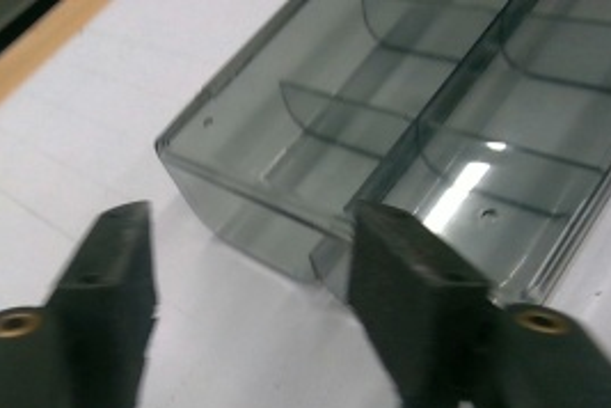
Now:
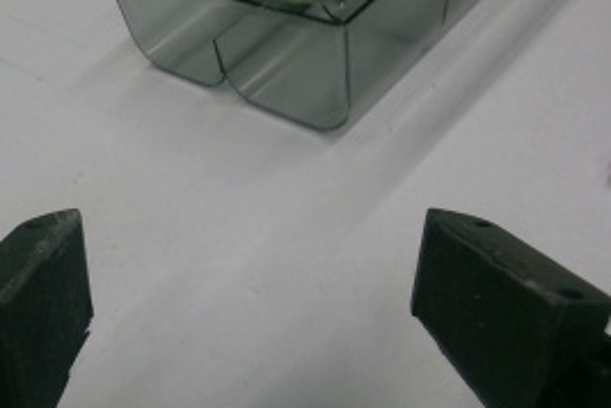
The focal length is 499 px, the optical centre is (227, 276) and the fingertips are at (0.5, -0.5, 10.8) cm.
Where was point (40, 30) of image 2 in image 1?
[75, 172]
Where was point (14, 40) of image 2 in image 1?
[49, 185]
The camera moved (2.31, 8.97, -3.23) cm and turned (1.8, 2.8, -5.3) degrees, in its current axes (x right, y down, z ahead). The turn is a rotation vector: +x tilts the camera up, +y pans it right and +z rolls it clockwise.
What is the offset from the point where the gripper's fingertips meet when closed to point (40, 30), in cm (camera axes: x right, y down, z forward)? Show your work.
In image 1: (75, 172)
Lens distortion: small
Without the rotation = (75, 172) rotated by (-1.8, -2.8, 5.3) degrees = (59, 172)
Disparity in y = 172 - 30 = 142 px
Pixels from centre = 172 - 276 = -104 px
Depth = (focal length * move down - pixels from centre * move ahead) / disparity = (499 * 8.97 - (-104) * (-3.23)) / 142 = (4476.03 - 335.92) / 142 = 4140.11 / 142 = 29.2 cm
Right of the camera ≈ -11.1 cm
Down from the camera ≈ -14.5 cm
Offset = (right, down, depth) - fingertips = (-11.1, -14.5, 29.2) - (0.5, -0.5, 10.8) = (-11.6, -14.0, 18.4) cm
Is that point where the fingertips would close? no
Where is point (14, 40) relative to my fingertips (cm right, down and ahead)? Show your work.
In image 1: (49, 185)
Lens distortion: small
Without the rotation = (49, 185) rotated by (-1.8, -2.8, 5.3) degrees = (31, 182)
Disparity in y = 182 - 40 = 142 px
Pixels from centre = 182 - 276 = -94 px
Depth = (focal length * move down - pixels from centre * move ahead) / disparity = (499 * 8.97 - (-94) * (-3.23)) / 142 = (4476.03 - 303.62) / 142 = 4172.41 / 142 = 29.4 cm
Right of the camera ≈ -12.7 cm
Down from the camera ≈ -14.1 cm
Offset = (right, down, depth) - fingertips = (-12.7, -14.1, 29.4) - (0.5, -0.5, 10.8) = (-13.2, -13.6, 18.6) cm
Is that point where the fingertips would close? no
